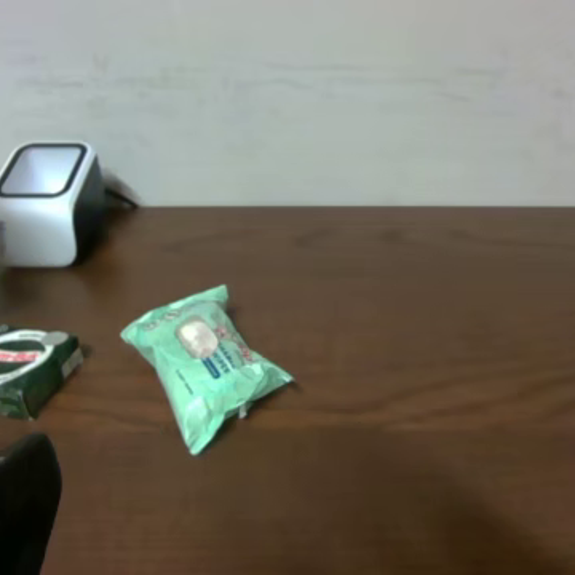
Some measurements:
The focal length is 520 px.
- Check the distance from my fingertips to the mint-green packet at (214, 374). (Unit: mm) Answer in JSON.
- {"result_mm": 227}
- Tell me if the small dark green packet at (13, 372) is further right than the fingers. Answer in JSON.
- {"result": false}
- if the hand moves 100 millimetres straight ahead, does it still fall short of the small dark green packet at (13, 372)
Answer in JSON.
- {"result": true}
